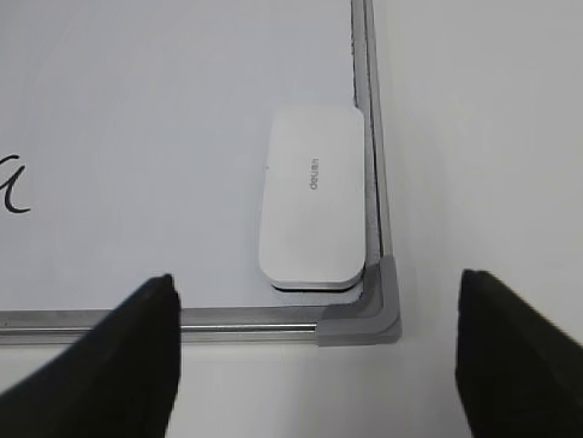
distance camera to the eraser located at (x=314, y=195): 34.5 centimeters
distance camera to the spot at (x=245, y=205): 38.6 centimeters
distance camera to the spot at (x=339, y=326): 32.8 centimeters
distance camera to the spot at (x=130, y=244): 37.9 centimeters
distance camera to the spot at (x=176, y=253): 37.2 centimeters
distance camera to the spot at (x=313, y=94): 42.8 centimeters
